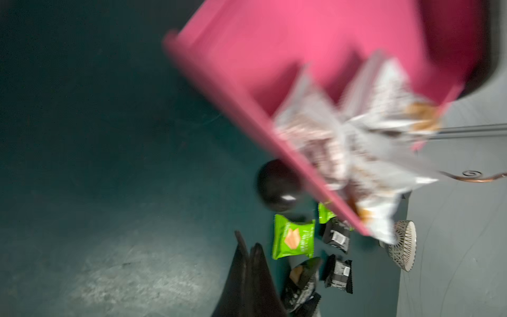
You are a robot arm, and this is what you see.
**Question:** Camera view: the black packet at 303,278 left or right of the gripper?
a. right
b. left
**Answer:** a

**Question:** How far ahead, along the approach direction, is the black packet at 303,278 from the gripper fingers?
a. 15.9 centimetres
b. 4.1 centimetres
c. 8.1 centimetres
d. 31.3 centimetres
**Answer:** c

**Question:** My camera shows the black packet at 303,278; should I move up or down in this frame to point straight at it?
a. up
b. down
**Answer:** b

